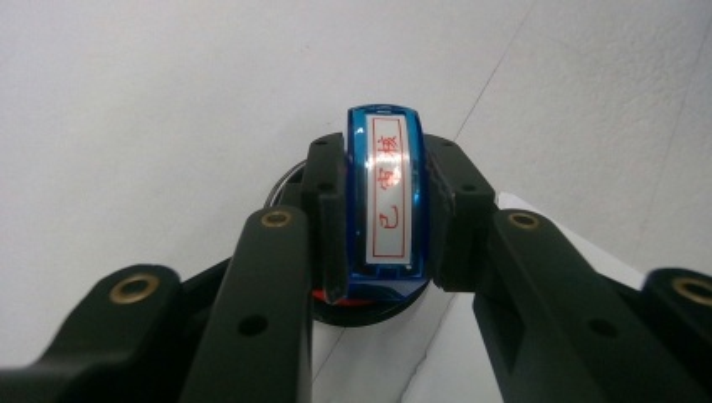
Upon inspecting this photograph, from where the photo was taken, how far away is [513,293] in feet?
0.225

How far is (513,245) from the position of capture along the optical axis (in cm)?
7.2

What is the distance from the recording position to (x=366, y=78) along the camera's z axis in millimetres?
179

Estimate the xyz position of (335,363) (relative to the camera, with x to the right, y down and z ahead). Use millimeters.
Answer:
(-8, 59, 133)

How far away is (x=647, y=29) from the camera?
20.5 centimetres

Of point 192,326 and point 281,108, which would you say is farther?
point 281,108

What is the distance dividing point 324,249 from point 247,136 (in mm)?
93

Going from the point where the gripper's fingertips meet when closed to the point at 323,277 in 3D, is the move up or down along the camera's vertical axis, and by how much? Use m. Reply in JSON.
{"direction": "down", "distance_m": 0.024}

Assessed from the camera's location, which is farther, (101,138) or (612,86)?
(612,86)

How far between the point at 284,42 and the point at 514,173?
128 mm

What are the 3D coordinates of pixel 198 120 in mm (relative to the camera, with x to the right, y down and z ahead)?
(-71, -37, 164)

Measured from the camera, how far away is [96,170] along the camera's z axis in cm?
15.2

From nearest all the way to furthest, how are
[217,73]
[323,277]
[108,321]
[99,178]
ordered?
[108,321] → [323,277] → [99,178] → [217,73]

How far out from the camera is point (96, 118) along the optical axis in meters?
0.161

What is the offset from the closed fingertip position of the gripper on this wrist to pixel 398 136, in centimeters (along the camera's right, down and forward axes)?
(0.8, -1.4, -0.3)

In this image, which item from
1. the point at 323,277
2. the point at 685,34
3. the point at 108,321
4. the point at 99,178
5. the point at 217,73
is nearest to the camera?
the point at 108,321

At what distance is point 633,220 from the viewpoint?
0.161 meters

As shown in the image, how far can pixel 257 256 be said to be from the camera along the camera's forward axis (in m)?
0.068

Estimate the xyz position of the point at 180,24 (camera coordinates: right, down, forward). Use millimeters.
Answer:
(-88, -89, 182)

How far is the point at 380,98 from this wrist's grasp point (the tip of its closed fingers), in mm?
81

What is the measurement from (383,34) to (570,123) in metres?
0.104

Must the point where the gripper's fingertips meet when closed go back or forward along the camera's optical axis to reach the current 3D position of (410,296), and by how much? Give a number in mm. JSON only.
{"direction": "forward", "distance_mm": 25}

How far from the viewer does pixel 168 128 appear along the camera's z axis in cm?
16.2

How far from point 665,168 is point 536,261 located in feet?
0.517

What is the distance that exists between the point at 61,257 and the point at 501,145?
19.0 cm

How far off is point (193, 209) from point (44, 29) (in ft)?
0.403

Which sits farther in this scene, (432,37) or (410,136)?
(432,37)
